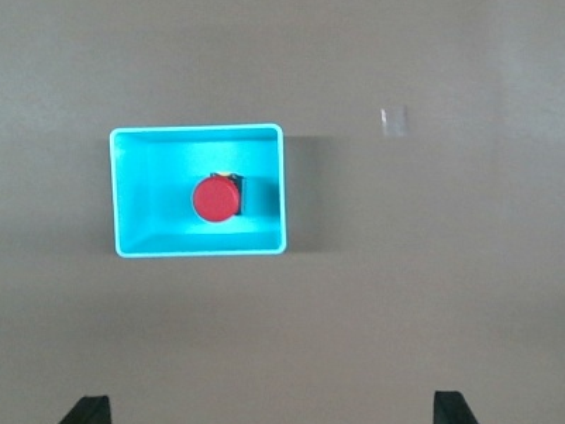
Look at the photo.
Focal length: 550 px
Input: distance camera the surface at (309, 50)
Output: 20.0 in.
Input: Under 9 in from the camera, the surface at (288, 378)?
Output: No.
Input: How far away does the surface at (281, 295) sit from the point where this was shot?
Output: 21.0 in.
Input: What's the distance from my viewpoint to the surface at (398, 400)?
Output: 21.1 in.
